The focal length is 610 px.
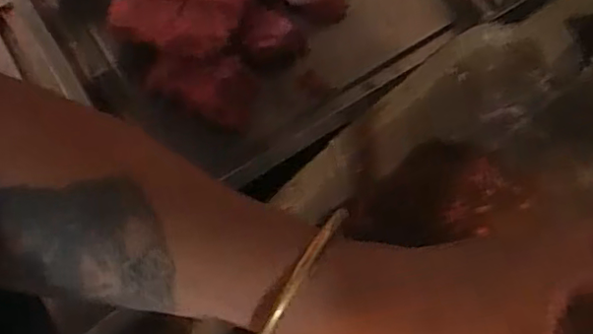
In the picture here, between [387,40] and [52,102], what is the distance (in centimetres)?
44.2

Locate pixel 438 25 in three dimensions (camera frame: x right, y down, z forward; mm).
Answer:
(145, -148, 648)

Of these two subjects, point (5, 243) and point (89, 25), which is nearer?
point (5, 243)

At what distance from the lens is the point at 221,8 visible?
1.775 feet

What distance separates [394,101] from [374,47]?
16.3 cm

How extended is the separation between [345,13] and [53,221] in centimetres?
48.1

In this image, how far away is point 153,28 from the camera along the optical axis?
22.42 inches

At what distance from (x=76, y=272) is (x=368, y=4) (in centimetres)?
50.0

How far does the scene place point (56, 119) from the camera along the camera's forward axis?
0.268 m

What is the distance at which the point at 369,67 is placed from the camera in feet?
2.078

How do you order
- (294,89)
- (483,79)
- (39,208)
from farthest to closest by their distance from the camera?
(294,89), (483,79), (39,208)

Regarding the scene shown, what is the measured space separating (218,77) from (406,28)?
21.6 cm

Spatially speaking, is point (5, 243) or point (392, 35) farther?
point (392, 35)

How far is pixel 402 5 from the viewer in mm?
662

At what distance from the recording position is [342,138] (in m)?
0.491

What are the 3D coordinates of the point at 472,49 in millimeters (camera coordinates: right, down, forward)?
(146, -100, 534)

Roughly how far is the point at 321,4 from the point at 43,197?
0.462 meters

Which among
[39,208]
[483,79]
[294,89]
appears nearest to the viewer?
[39,208]

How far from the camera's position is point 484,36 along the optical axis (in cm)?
52.8

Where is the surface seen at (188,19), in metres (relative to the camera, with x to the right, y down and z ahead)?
(-0.101, -0.138, 0.555)

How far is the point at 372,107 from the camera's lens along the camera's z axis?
488mm

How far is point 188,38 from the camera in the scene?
557mm

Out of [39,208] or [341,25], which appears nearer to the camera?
[39,208]
